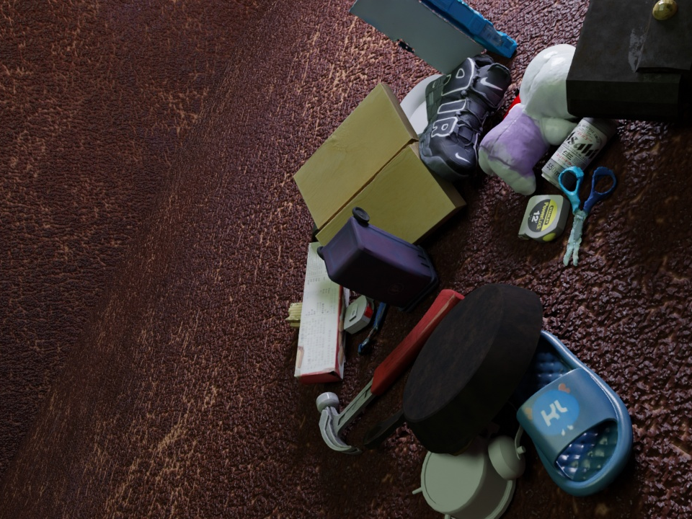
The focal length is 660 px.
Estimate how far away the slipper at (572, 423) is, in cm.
70.1
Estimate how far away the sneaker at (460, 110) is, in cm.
102.2
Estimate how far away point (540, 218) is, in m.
0.86
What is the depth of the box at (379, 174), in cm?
110.1
